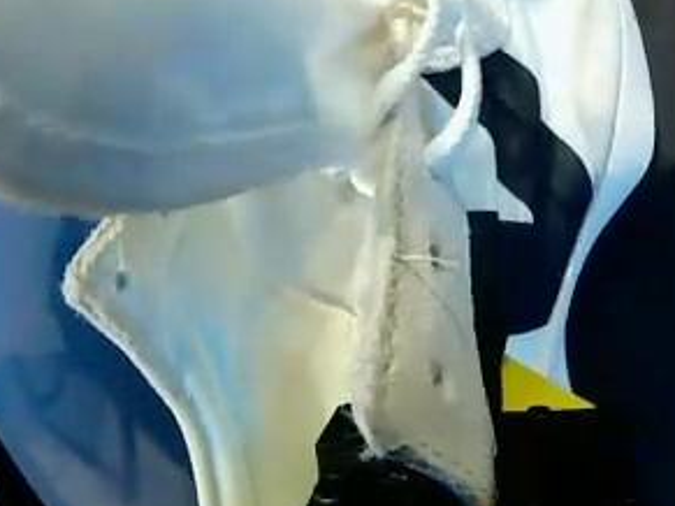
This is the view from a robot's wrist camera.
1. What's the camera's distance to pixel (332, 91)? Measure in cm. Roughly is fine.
9
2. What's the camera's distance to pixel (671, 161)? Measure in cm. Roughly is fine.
13
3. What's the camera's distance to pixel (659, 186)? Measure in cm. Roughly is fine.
14
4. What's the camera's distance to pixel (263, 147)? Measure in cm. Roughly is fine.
9
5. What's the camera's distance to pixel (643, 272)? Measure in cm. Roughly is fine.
14
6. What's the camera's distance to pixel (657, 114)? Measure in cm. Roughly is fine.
14
